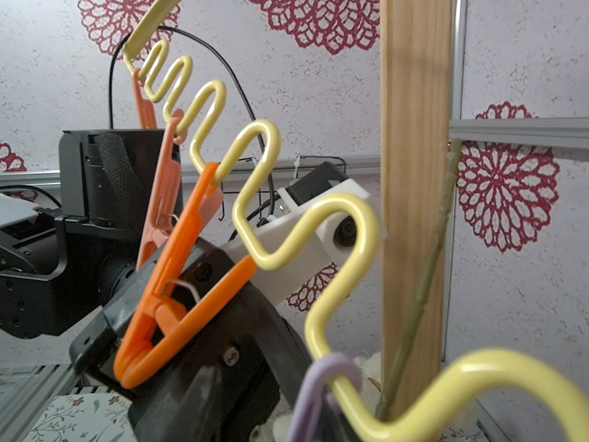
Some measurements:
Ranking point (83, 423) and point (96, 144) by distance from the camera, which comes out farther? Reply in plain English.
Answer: Point (83, 423), it's more distant.
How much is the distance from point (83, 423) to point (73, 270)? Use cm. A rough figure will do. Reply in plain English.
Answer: Straight line: 50 centimeters.
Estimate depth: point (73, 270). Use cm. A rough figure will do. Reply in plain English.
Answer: About 19 centimeters.
